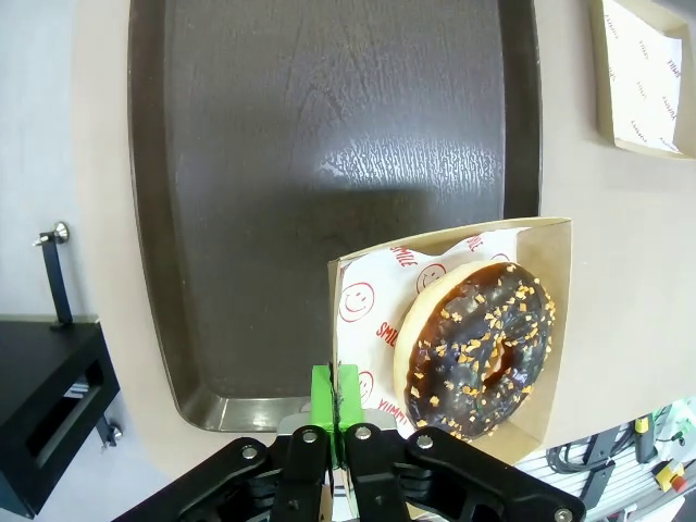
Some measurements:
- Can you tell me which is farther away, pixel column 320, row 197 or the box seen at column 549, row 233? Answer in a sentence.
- Pixel column 320, row 197 is further away.
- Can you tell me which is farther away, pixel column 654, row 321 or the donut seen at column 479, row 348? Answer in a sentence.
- Pixel column 654, row 321 is further away.
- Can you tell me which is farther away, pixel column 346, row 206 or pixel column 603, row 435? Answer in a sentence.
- Pixel column 603, row 435 is further away.
